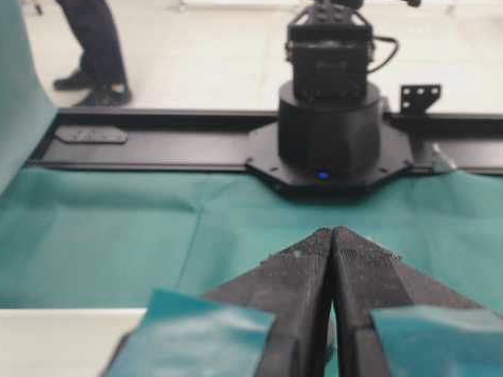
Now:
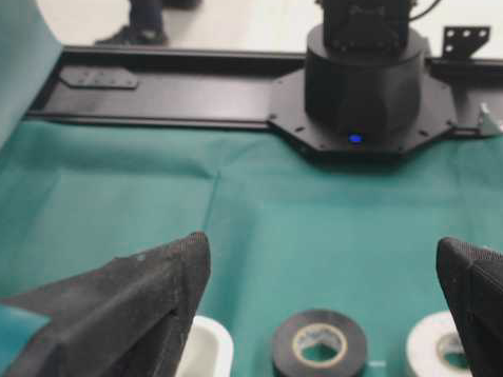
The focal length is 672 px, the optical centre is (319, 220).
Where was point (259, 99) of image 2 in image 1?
[237, 148]
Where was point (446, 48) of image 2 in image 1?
[403, 105]
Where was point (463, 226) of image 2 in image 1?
[419, 244]
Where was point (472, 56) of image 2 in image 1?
[427, 111]
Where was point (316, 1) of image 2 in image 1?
[287, 59]
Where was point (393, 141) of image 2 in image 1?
[357, 177]
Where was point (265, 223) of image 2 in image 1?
[244, 245]
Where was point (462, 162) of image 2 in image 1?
[418, 195]
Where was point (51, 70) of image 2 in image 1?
[47, 128]
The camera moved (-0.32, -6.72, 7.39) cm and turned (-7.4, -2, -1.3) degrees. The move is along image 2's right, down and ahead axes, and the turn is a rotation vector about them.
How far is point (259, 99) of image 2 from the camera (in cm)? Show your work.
Same point in image 1: (237, 148)
Lens distortion: small
With the camera's turn undone = (237, 148) rotated by (7.4, 2, 1.3) degrees = (262, 57)
Shift in y = 57 - 99 = -42 px
Pixels from centre = 57 - 220 = -163 px
Depth = (focal length * move down - pixels from centre * move ahead) / shift = (672 * (-6.72) - (-163) * 7.39) / (-42) = (-4515.84 - (-1204.57)) / (-42) = -3311.27 / (-42) = 78.8 cm
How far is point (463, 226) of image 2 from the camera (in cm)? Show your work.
Same point in image 1: (419, 244)
Lens distortion: small
With the camera's turn undone = (419, 244) rotated by (7.4, 2, 1.3) degrees = (444, 159)
Shift in y = 159 - 226 = -67 px
Pixels from centre = 159 - 220 = -61 px
Depth = (focal length * move down - pixels from centre * move ahead) / shift = (672 * (-6.72) - (-61) * 7.39) / (-67) = (-4515.84 - (-450.79)) / (-67) = -4065.05 / (-67) = 60.7 cm
